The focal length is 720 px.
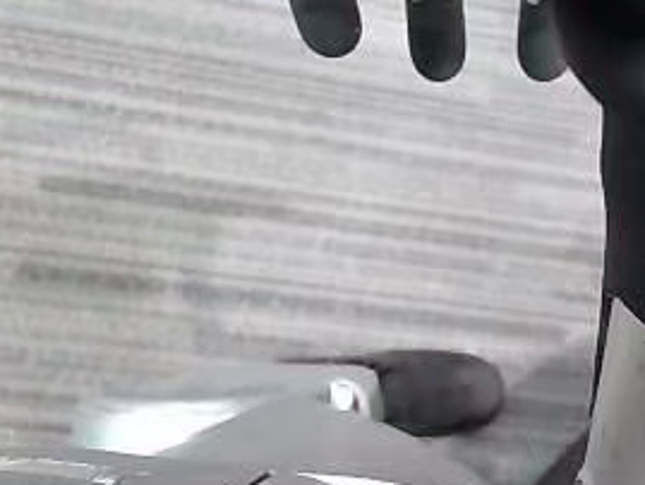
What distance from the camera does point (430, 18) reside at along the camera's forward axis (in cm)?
20.1

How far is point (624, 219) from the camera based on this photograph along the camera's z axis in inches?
2.47

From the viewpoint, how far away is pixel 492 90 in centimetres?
55.4

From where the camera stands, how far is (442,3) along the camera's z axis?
19.5cm

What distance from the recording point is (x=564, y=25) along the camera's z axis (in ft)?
0.206

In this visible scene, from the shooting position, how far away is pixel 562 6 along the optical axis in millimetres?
64
